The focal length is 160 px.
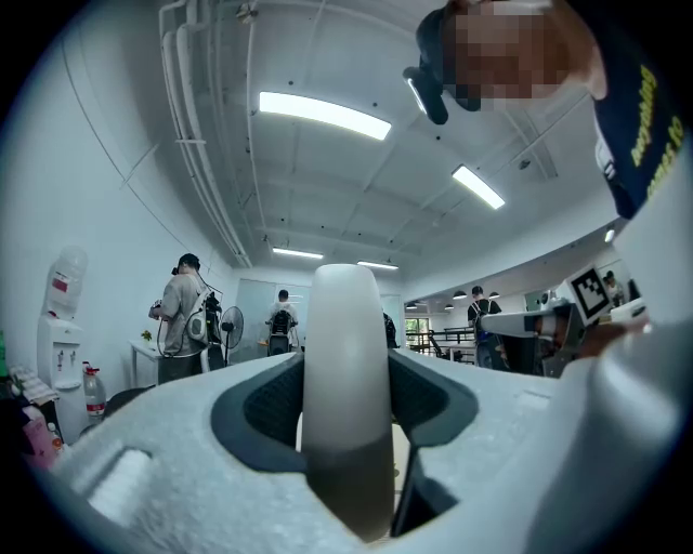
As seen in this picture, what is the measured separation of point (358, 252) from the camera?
5.376 metres

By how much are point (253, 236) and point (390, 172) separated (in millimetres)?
3822

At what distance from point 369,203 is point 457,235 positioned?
2725mm

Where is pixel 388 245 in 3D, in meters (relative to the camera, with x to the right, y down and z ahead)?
(1.280, -0.903, 4.995)

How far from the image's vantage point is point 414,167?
2479mm

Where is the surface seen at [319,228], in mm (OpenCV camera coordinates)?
(-746, -1233, 4348)

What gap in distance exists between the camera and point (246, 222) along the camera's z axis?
10.675ft

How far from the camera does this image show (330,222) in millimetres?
4111

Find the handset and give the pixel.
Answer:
[343, 388]

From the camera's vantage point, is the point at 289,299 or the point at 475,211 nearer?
the point at 475,211

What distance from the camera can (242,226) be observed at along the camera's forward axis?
362.5cm

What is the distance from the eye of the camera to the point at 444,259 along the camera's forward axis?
4420mm

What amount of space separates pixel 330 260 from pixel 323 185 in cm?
269.9

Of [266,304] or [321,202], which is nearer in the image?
[321,202]

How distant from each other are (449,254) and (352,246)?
9.534ft

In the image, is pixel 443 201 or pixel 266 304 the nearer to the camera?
pixel 443 201

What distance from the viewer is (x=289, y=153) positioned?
2273 mm

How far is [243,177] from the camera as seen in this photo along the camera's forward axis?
2570 mm
